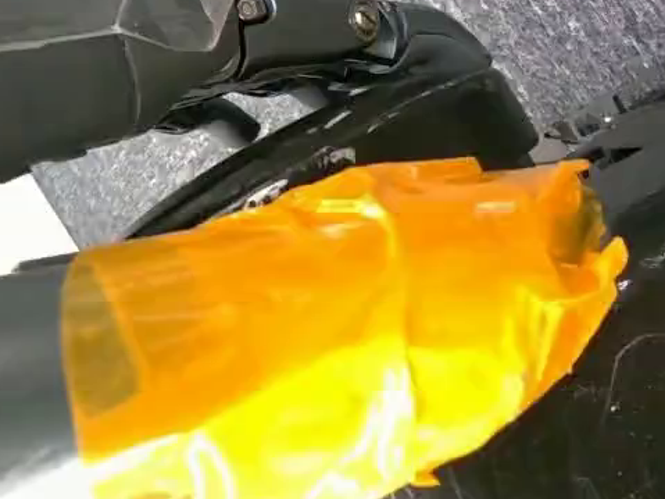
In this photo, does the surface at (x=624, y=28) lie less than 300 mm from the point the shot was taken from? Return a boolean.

true

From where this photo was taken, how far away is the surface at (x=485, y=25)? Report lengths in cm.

I'd say 16.3 cm.

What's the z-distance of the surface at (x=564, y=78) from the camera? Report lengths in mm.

It's 157 mm away.

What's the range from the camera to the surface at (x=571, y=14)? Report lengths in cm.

It's roughly 15.2 cm from the lens.

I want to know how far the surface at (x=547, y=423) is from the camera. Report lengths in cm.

About 3.7 cm.

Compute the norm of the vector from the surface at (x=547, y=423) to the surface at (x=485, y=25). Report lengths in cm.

It's about 14.7 cm.

